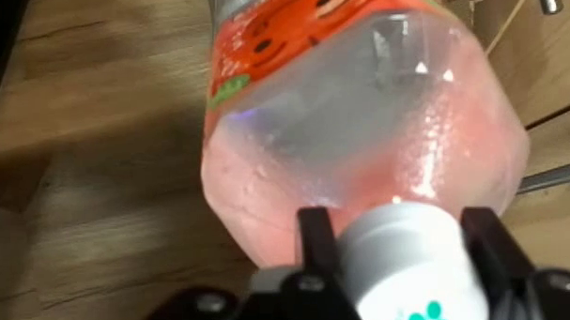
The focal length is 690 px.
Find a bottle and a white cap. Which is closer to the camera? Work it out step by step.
Bottle: at (362, 122), depth ≈ 17.9 cm
White cap: at (411, 283), depth ≈ 14.3 cm
Comparison: 14.3 < 17.9
Closer: white cap
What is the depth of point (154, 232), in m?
1.026
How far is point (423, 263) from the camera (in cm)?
14.3
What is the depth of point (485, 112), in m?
0.183
